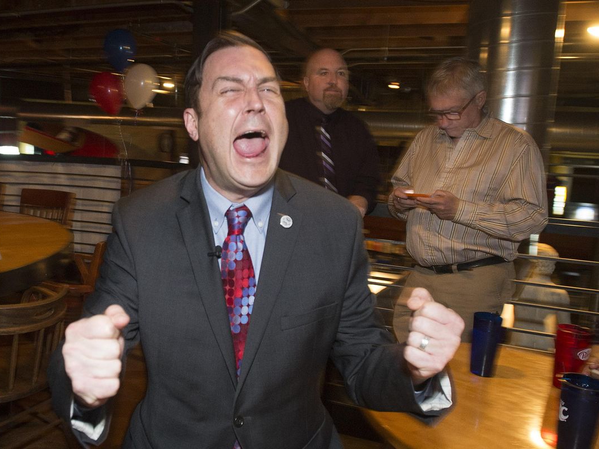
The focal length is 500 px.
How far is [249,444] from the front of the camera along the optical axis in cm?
120

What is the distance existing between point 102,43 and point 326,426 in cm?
913

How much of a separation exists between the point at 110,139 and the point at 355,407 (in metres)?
12.1

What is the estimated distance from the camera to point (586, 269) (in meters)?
8.25

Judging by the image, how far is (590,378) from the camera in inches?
44.8

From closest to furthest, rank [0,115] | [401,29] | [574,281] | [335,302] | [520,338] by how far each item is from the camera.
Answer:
1. [335,302]
2. [520,338]
3. [401,29]
4. [574,281]
5. [0,115]

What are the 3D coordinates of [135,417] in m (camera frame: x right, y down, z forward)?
(-0.43, 0.51, 1.34)

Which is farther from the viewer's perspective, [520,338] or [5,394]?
[520,338]

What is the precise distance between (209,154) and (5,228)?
2.80 metres

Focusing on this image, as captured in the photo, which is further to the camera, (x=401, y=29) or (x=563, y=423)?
(x=401, y=29)

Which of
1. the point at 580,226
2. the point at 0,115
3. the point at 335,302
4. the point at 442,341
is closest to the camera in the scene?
the point at 442,341

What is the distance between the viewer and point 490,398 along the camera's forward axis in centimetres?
130

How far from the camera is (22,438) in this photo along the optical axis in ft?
8.48

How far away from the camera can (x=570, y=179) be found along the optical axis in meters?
10.5

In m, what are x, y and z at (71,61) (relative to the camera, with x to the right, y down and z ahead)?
(-4.70, -3.36, 10.40)

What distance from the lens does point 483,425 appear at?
1.16m

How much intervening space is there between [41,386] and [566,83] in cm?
1041

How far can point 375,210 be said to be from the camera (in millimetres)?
3063

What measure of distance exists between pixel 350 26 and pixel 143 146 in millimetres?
8163

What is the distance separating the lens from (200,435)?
1216 millimetres

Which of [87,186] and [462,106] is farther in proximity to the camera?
[87,186]

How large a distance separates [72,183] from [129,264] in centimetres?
637

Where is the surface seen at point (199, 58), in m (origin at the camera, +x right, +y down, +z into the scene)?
(-0.29, -0.48, 1.47)
